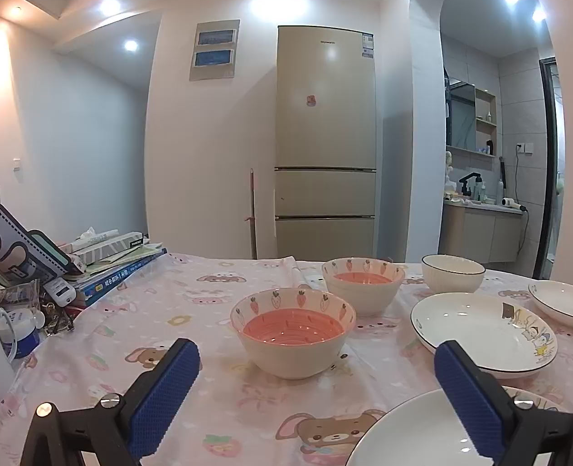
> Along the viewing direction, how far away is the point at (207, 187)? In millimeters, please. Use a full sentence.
Measured from the camera, the point at (207, 187) is 1661 millimeters away.
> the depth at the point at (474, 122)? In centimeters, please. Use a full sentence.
In this image, the depth of the point at (474, 122) is roughly 167.0 centimeters.
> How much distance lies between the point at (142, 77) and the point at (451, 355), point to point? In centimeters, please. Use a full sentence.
The estimated distance from the point at (451, 355) to the point at (142, 77) is 341.0 centimeters.
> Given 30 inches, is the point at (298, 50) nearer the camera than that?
no
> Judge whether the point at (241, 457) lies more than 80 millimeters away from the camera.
yes
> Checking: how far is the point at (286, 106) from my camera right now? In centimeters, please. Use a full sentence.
The distance between the lens and the point at (286, 106) is 119.6 centimeters.
